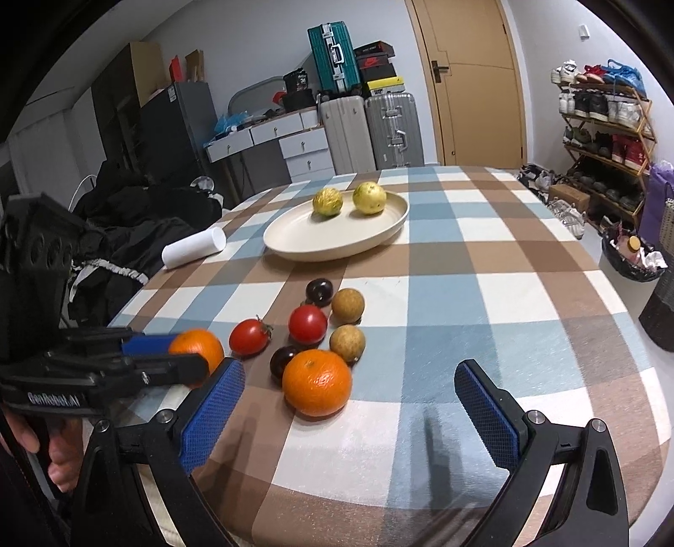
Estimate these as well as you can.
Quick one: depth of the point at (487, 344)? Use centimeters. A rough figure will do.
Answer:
16
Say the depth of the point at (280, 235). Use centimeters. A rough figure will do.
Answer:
36
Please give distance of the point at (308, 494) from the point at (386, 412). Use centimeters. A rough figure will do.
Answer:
7
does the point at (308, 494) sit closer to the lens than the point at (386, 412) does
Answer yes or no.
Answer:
yes
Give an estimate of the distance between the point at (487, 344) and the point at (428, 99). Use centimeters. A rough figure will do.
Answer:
231
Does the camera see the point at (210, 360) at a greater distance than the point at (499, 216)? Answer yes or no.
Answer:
no
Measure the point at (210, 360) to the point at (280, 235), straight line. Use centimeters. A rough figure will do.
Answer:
25
